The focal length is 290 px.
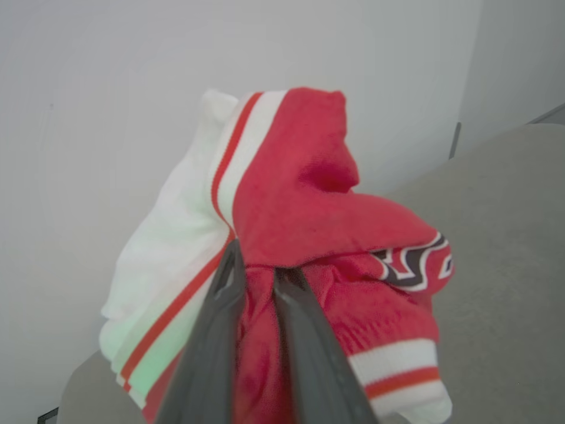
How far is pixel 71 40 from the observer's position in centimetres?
30.8

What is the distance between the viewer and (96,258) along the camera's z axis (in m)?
0.48

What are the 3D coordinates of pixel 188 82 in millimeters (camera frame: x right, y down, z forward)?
(-131, -180, 387)

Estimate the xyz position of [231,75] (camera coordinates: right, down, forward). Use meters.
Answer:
(-0.074, -0.196, 0.406)

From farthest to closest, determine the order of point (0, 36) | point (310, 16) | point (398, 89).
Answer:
point (398, 89)
point (310, 16)
point (0, 36)

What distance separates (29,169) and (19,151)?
2.8cm

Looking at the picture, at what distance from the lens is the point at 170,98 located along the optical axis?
39.0 centimetres

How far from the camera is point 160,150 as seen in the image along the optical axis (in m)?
0.42

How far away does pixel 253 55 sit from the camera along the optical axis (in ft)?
1.32

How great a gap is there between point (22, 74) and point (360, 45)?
469mm

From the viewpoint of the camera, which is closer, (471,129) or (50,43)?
(50,43)

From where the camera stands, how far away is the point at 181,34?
353 mm

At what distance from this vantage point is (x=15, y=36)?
0.931 feet

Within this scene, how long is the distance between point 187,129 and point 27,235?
0.30 metres

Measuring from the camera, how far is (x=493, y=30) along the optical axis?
54.4 centimetres

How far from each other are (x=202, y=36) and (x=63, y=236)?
37.6cm

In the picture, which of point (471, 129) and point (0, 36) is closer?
point (0, 36)

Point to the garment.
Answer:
[308,224]
